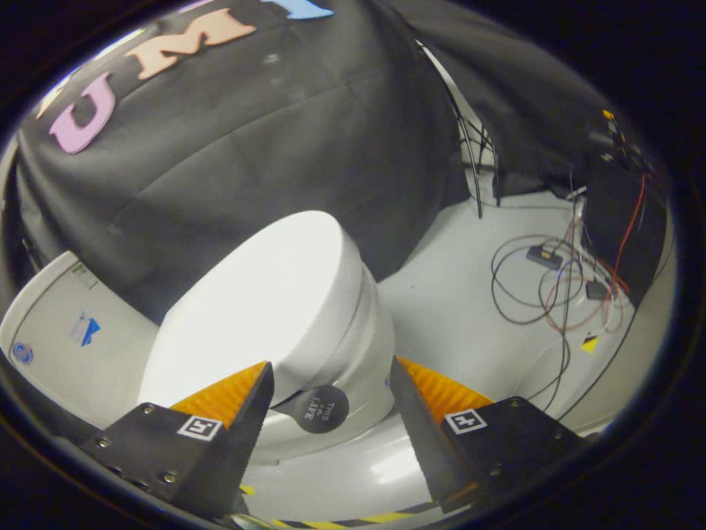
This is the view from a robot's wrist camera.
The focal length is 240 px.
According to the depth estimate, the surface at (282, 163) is 18in from the camera.
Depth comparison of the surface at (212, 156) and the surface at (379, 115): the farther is the surface at (379, 115).
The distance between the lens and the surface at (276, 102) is 16in.
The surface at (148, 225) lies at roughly 16in from the camera.
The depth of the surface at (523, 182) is 26in.
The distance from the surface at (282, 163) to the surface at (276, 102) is 8in.
